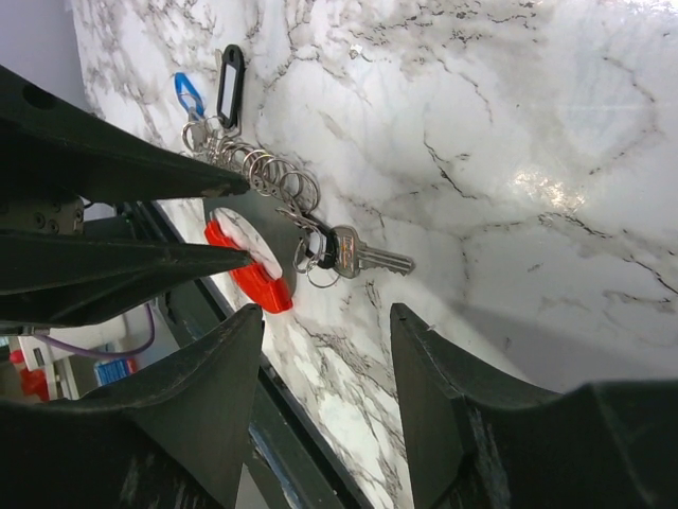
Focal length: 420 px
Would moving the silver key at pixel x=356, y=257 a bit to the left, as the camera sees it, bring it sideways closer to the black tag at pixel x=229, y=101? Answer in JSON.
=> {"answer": "yes"}
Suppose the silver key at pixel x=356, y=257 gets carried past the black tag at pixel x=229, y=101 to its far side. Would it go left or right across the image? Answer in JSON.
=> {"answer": "left"}
